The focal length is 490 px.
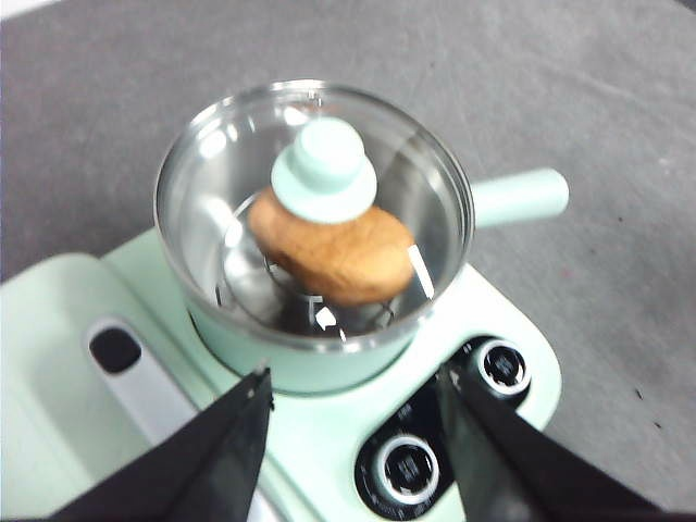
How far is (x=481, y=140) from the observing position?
1.569 ft

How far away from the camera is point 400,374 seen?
300 millimetres

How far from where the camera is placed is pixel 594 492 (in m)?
0.070

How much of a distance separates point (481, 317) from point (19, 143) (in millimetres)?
388

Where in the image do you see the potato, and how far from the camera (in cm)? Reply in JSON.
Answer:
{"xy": [338, 256], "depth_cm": 22.9}

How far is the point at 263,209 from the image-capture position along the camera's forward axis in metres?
0.240

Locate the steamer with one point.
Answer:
(273, 364)

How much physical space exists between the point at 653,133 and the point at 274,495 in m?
0.504

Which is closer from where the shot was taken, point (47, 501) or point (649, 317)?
point (47, 501)

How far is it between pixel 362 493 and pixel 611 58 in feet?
1.788

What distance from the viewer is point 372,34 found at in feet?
1.724

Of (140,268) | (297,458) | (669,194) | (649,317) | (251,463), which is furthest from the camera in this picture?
(669,194)

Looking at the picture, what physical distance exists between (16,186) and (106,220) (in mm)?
76

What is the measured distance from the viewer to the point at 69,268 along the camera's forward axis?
27.4 cm

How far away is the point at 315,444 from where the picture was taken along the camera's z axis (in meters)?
0.276

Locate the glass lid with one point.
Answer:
(323, 168)

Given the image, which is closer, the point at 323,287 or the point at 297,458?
the point at 323,287

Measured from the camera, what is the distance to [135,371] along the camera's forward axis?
0.213 meters

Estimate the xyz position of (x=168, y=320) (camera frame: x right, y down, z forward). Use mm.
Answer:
(-106, 33, 280)

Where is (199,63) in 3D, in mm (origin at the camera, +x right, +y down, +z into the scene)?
(-148, -188, 470)
